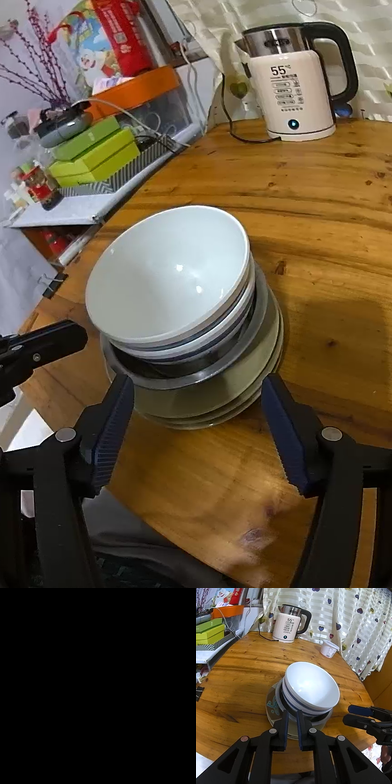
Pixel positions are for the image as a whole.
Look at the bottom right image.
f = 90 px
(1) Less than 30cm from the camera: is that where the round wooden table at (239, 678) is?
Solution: yes
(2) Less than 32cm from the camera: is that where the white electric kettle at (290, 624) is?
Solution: no
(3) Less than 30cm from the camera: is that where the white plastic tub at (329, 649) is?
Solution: no
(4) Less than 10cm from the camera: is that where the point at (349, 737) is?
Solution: no
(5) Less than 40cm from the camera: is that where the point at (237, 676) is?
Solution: yes
